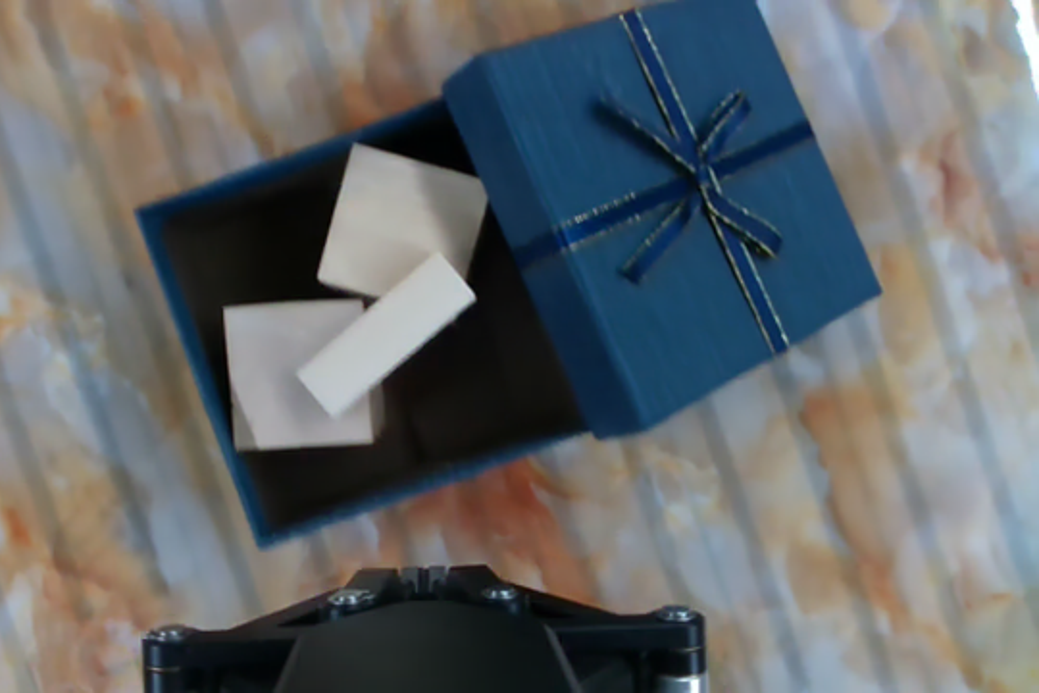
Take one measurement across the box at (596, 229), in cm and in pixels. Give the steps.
True size ~ 28.5 cm
Endpoints: (196, 382), (816, 145)
Size in the image = sqrt((816 - 196)**2 + (382 - 145)**2) = 664 px
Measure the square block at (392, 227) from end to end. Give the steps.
True size ~ 5.8 cm
Endpoints: (335, 212), (471, 248)
Size in the image = sqrt((471 - 335)**2 + (248 - 212)**2) = 141 px
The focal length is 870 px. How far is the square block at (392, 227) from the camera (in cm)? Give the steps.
Depth = focal length * true size / size in the image = 870 * 5.8 / 141 = 35.8 cm
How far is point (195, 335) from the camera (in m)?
0.367
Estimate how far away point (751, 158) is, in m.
0.364
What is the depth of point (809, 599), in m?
0.422
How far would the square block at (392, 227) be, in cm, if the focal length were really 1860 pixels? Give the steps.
Depth = focal length * true size / size in the image = 1860 * 5.8 / 141 = 76.5 cm
